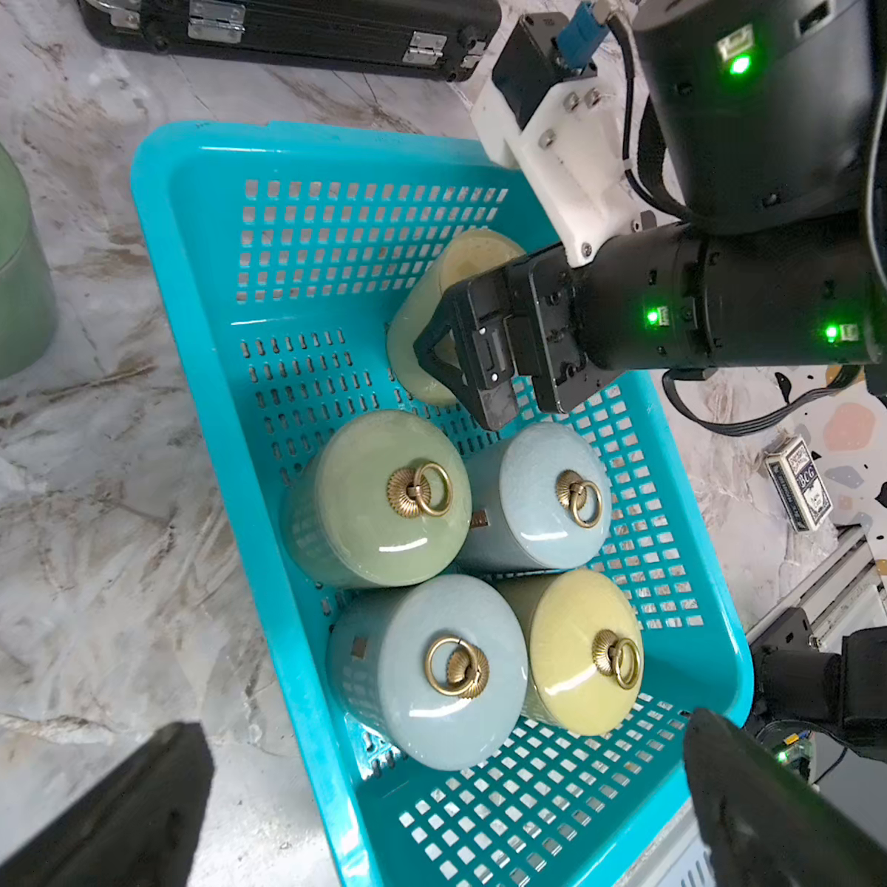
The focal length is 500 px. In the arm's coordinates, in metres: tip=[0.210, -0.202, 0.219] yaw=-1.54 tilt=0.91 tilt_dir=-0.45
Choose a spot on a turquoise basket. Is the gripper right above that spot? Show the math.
Turquoise basket: at (296, 219)
Going straight down, the gripper lands at: (305, 689)
Gap right in the picture ≈ -0.015 m
Gap up in the picture ≈ 0.206 m
Picture right, in the arm's axes = (cos(yaw), sin(yaw)) = (cos(-1.54), sin(-1.54)) = (0.031, -1.000)
Picture up, in the arm's axes = (-sin(yaw), cos(yaw)) = (1.000, 0.031)
Move = gap right * picture right + gap up * picture up = -0.015 * (0.031, -1.000) + 0.206 * (1.000, 0.031) = (0.206, 0.021) m
Goal = tip + move = (0.210, -0.202) + (0.206, 0.021) = (0.416, -0.181) m
Distance to move = sqrt(0.206^2 + 0.021^2) = 0.207 m
Lined up (within 0.02 m)? 0.207 >= 0.02, so no
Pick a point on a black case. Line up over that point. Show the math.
Black case: at (409, 38)
Going straight down, the gripper lands at: (305, 689)
Gap right in the picture ≈ 0.059 m
Gap up in the picture ≈ 0.416 m
Picture right, in the arm's axes = (cos(yaw), sin(yaw)) = (cos(-1.54), sin(-1.54)) = (0.031, -1.000)
Picture up, in the arm's axes = (-sin(yaw), cos(yaw)) = (1.000, 0.031)
Move = gap right * picture right + gap up * picture up = 0.059 * (0.031, -1.000) + 0.416 * (1.000, 0.031) = (0.418, -0.046) m
Goal = tip + move = (0.210, -0.202) + (0.418, -0.046) = (0.628, -0.248) m
Distance to move = sqrt(0.418^2 + (-0.046)^2) = 0.421 m
Lined up before moving (within 0.02 m)? 0.421 >= 0.02, so no
